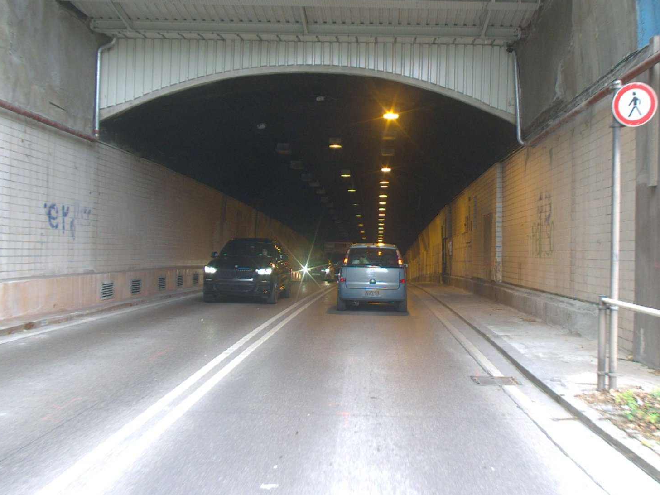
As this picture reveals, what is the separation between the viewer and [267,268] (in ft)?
62.3

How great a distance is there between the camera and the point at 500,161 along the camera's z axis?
808 inches

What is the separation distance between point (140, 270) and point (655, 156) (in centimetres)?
1521

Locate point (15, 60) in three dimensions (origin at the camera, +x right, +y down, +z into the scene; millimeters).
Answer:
(-5609, -3178, 13459)

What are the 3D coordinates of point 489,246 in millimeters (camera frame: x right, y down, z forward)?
(4731, -37, 21385)

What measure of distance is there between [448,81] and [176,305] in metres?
8.24

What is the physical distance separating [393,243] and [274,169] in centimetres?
1567

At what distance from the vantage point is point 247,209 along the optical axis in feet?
120

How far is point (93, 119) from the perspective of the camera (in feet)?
55.7

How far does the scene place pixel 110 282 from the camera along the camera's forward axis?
16.9m

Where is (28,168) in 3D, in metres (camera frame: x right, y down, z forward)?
(-5.62, -1.42, 14.09)

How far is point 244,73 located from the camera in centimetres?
1695

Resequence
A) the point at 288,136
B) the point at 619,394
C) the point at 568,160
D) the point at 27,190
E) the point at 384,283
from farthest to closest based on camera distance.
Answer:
the point at 288,136
the point at 384,283
the point at 27,190
the point at 568,160
the point at 619,394

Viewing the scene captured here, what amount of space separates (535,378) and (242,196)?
90.5 ft

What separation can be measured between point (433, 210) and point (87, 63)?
28987 mm

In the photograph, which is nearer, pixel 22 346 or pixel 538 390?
pixel 538 390

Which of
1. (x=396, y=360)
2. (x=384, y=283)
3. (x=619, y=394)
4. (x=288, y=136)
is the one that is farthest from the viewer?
(x=288, y=136)

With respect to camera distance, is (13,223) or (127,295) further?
(127,295)

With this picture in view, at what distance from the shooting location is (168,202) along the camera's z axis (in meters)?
23.2

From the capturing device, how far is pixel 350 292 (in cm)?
1653

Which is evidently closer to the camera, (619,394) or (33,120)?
(619,394)

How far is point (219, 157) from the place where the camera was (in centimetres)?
2604

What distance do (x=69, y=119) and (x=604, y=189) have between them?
11.0m
